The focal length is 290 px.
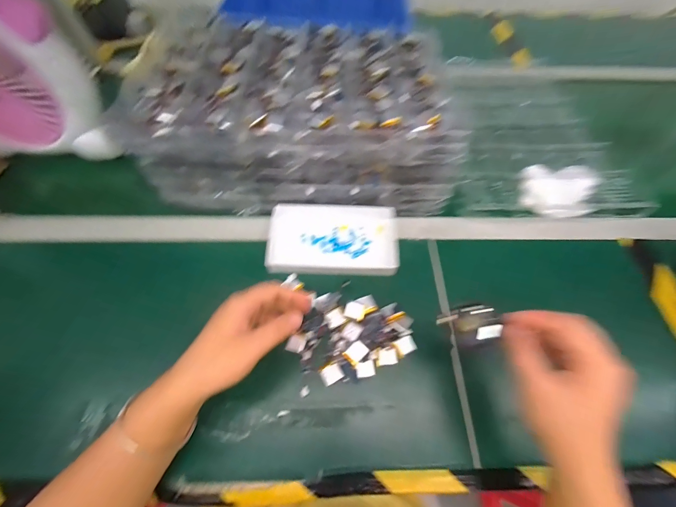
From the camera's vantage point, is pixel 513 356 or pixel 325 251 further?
pixel 325 251

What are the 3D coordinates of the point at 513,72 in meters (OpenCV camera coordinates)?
(0.395, -0.408, 0.660)

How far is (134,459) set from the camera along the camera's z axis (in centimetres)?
23.9

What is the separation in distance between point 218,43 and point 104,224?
1.140 ft

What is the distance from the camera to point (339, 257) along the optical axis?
1.393 feet

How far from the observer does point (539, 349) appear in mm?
245

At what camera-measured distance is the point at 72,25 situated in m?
0.583

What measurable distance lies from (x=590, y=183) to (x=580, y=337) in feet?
1.343

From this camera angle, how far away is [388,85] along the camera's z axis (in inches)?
16.07

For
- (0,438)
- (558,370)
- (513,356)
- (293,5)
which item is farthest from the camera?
(293,5)

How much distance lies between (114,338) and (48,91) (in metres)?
0.380

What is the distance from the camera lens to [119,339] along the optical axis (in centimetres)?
49.4

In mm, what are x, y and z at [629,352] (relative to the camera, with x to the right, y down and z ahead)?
(409, 139, 410)

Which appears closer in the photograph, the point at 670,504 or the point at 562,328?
the point at 562,328

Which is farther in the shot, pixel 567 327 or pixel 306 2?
pixel 306 2

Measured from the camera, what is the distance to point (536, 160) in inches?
20.22

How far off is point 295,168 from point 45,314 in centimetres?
41.5

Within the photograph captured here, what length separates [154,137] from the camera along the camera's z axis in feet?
1.183

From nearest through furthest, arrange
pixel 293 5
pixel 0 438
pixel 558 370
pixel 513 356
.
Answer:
pixel 558 370 < pixel 513 356 < pixel 0 438 < pixel 293 5

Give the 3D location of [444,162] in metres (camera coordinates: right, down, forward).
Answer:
(0.141, -0.121, 0.387)

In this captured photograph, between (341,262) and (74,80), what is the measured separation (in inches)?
19.06

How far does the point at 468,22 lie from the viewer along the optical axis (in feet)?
2.574

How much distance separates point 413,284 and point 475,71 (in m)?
0.512
